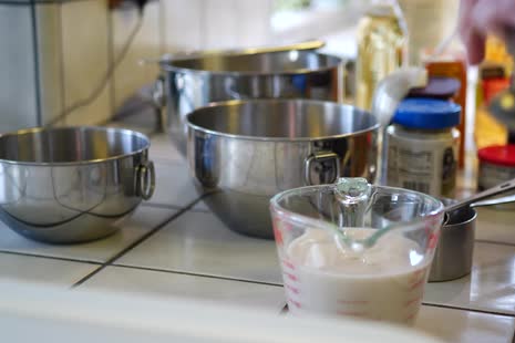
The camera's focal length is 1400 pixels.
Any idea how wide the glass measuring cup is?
0.11 m
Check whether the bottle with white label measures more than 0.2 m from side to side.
no
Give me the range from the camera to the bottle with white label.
1.45 m
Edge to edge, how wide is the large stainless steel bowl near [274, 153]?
0.18 m
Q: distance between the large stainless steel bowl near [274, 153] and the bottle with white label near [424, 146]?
0.20 m
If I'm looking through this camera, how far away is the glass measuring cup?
1.10 m
